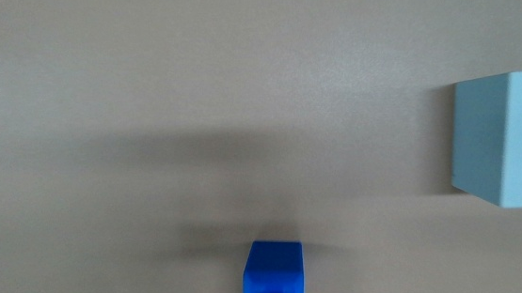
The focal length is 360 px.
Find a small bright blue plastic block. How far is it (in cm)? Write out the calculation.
Pixel: (274, 273)
Opposite edges: (243, 285), (303, 285)
Apparent size = 303 - 243 = 60 px
Real size ~ 4.4 cm
Depth = focal length * real size / apparent size = 360 * 4.4 / 60 = 26.4 cm
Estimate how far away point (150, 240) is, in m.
0.336
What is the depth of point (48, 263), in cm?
34.2
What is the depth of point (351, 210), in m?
0.328
